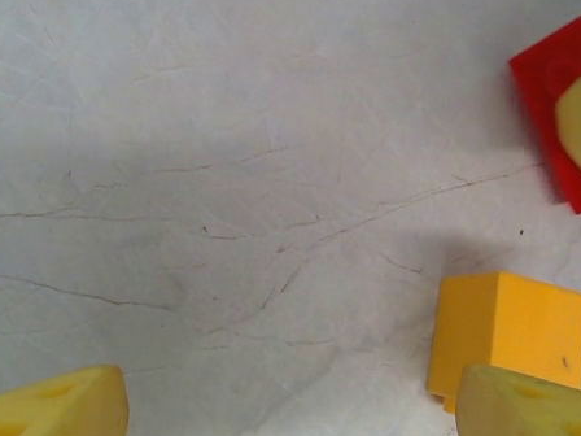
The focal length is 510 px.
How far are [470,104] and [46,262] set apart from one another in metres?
0.16

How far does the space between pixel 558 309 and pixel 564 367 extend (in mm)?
17

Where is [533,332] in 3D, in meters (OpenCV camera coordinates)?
(0.070, 0.033, 0.147)

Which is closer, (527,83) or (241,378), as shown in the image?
(241,378)

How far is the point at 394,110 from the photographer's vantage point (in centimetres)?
18.5

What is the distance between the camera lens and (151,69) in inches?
6.39

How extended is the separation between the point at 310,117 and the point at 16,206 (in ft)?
0.32

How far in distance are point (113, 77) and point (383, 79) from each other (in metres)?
0.09

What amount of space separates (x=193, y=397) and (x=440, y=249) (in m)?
0.10

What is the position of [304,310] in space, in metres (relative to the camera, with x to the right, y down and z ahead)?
(0.004, 0.029, 0.162)

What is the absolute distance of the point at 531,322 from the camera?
0.484 ft

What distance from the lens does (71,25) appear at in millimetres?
158

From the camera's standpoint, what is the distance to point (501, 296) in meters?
0.15

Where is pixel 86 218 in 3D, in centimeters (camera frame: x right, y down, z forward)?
(-6.0, 0.0, 14.9)

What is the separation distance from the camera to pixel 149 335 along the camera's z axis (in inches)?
5.83

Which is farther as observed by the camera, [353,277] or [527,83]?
[527,83]

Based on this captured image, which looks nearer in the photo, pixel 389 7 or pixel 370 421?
pixel 370 421

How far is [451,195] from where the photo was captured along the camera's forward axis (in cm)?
18.5

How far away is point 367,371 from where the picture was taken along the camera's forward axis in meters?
0.16

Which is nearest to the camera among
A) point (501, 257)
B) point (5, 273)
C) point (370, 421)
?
point (5, 273)

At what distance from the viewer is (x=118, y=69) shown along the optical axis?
159mm

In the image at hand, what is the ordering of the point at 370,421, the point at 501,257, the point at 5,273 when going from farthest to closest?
the point at 501,257, the point at 370,421, the point at 5,273

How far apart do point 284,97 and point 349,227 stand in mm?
49
